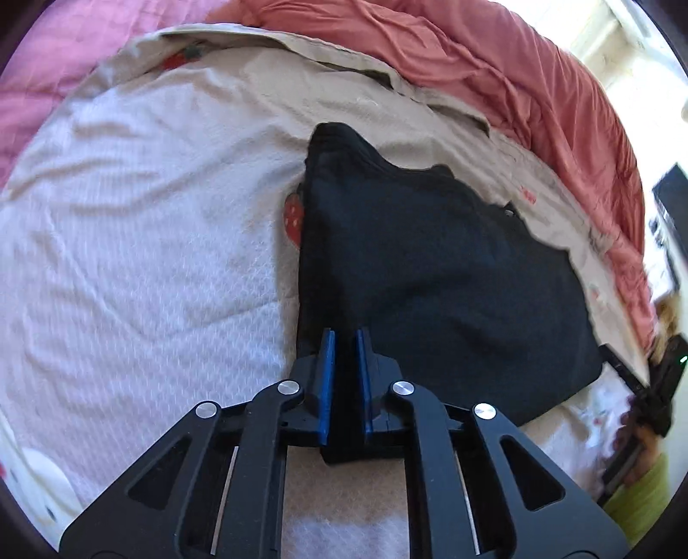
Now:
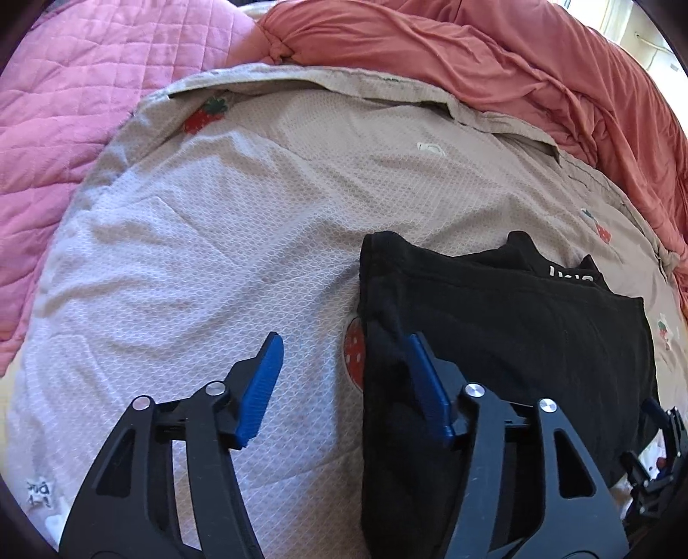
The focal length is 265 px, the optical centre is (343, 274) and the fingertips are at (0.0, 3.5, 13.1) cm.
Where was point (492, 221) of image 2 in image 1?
[417, 154]
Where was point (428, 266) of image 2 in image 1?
[368, 155]
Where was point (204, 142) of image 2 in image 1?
[182, 73]
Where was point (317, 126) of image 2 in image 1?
[276, 75]
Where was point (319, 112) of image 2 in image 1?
[279, 66]
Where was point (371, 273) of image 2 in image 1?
[321, 150]
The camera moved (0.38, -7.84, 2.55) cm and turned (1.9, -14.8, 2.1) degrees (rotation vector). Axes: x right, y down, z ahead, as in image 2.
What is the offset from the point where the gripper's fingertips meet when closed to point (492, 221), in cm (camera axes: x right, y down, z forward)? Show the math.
In image 1: (417, 154)
Lens distortion: too large to triangulate
Depth ≈ 20.9 cm
Right of the camera ≈ 13.4 cm
Down from the camera ≈ -4.7 cm
From the fingertips = (right, down, depth) − fingertips = (13.4, -4.7, 20.9) − (0.0, 3.5, 13.1) = (13.4, -8.2, 7.8) cm
Between the fingers? no
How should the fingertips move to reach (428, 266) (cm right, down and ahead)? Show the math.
In image 1: (368, 155)
Lens distortion: too large to triangulate
Depth ≈ 16.0 cm
Right of the camera ≈ 5.3 cm
Down from the camera ≈ -0.5 cm
From the fingertips = (right, down, depth) − fingertips = (5.3, -0.5, 16.0) − (0.0, 3.5, 13.1) = (5.3, -4.0, 2.9) cm
Between the fingers? no
